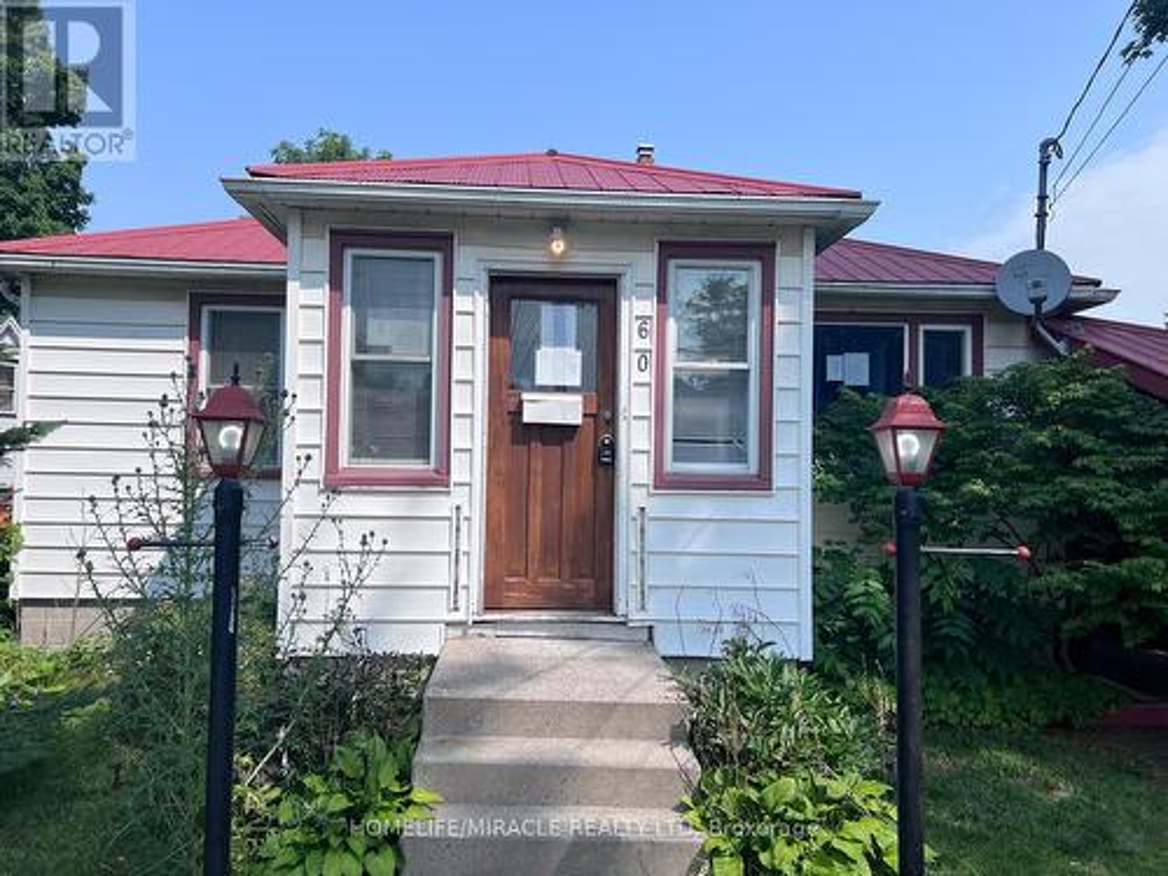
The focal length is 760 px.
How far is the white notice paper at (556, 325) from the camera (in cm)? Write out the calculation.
Edges: (561, 303), (560, 347)
Actual size ~ 28.4 cm
Apparent size = sqrt((561 - 560)**2 + (347 - 303)**2) = 44 px
Depth = focal length * actual size / apparent size = 760 * 28.4 / 44 = 490.5 cm
